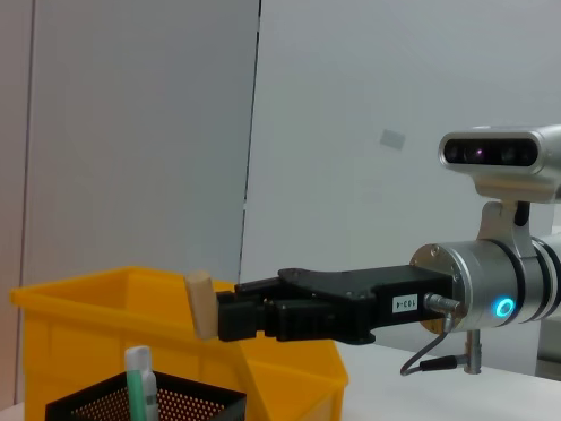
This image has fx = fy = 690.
> What depth would a depth sensor at the camera report for the surface at (528, 326)?
Its depth is about 0.833 metres.
> Next: depth of the surface at (411, 140) minus depth of the surface at (495, 233).
0.429 metres.
> How much more distant than the surface at (31, 68) is the surface at (272, 251)?
By about 0.375 metres.
> Is the surface at (152, 197) or the surface at (18, 245) the nearer one?
Closer: the surface at (18, 245)
